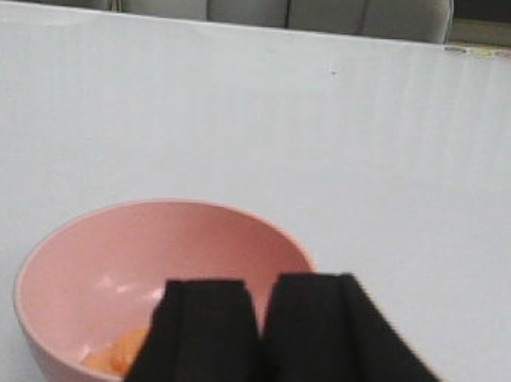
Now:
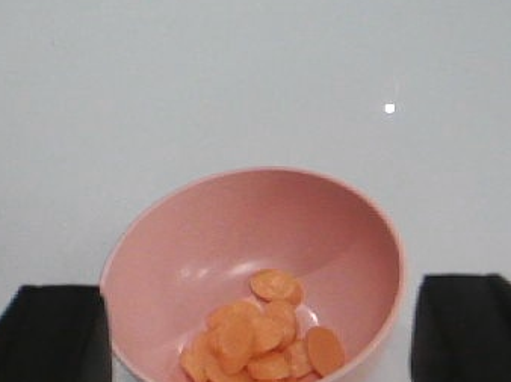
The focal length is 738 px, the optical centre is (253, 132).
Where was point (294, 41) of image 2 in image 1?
[240, 126]
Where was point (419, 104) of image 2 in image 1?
[348, 195]
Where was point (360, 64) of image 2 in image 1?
[299, 154]
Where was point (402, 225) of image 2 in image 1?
hidden
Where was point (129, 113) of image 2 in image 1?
[71, 157]
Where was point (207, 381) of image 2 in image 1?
out of view
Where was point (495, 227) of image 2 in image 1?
[404, 304]
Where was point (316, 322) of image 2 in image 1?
hidden
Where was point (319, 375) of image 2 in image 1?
out of view
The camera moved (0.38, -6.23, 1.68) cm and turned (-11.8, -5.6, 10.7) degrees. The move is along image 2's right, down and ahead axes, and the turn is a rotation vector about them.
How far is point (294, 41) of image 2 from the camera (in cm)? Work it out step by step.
Match in image 1: (240, 126)
Lens distortion: small
Without the rotation = (240, 126) rotated by (11.8, 5.6, -10.7) degrees = (297, -32)
Parallax in y = -32 − 41 = -73 px
Pixels from centre = -32 − 132 = -164 px
Depth = (focal length × move down − pixels from centre × move ahead) ÷ parallax = (738 × (-6.23) − (-164) × 1.68) ÷ (-73) = (-4597.74 − (-275.52)) ÷ (-73) = -4322.22 ÷ (-73) = 59.2 cm
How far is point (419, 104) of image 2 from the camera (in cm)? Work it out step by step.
Match in image 1: (348, 195)
Lens distortion: small
Without the rotation = (348, 195) rotated by (11.8, 5.6, -10.7) degrees = (419, 17)
Parallax in y = 17 − 104 = -87 px
Pixels from centre = 17 − 132 = -115 px
Depth = (focal length × move down − pixels from centre × move ahead) ÷ parallax = (738 × (-6.23) − (-115) × 1.68) ÷ (-87) = (-4597.74 − (-193.2)) ÷ (-87) = -4404.54 ÷ (-87) = 50.6 cm
